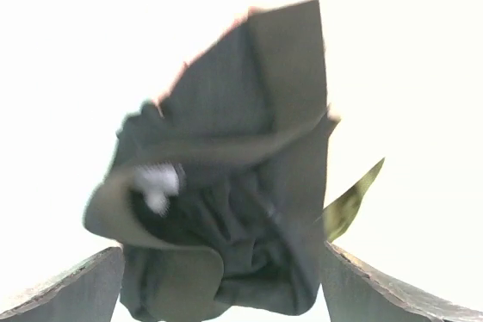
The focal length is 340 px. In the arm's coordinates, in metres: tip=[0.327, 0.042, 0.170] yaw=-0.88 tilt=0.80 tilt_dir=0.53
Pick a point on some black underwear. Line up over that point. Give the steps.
Black underwear: pixel (222, 197)
Going straight down, the gripper lands at: (203, 221)
Offset right in the picture ≈ 0.015 m
Offset up in the picture ≈ 0.018 m
Picture right, in the arm's axes = (cos(yaw), sin(yaw)) = (cos(-0.88), sin(-0.88)) = (0.637, -0.771)
Picture up, in the arm's axes = (-sin(yaw), cos(yaw)) = (0.771, 0.637)
Move = offset right × picture right + offset up × picture up = 0.015 × (0.637, -0.771) + 0.018 × (0.771, 0.637) = (0.023, 0.000) m
New position = tip + move = (0.327, 0.042) + (0.023, 0.000) = (0.350, 0.042) m
Length of the move = √(0.023² + 0.000²) = 0.023 m
Already lined up (within 0.02 m)? 0.023 ≥ 0.02, so no
